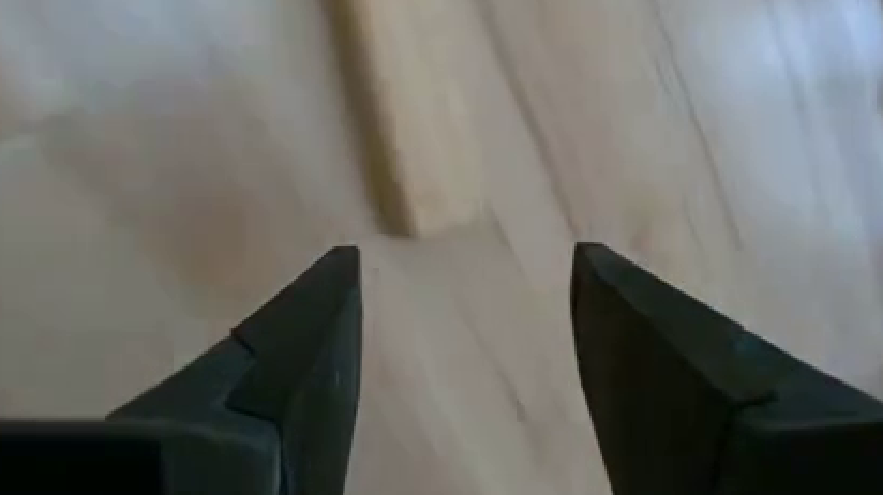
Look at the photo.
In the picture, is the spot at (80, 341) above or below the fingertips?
Below.
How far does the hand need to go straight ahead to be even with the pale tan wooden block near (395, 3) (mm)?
104 mm.
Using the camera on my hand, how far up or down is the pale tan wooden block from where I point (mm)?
28 mm up.
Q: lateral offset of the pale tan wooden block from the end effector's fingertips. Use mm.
10 mm left.
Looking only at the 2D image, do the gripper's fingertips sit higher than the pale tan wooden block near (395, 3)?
No.
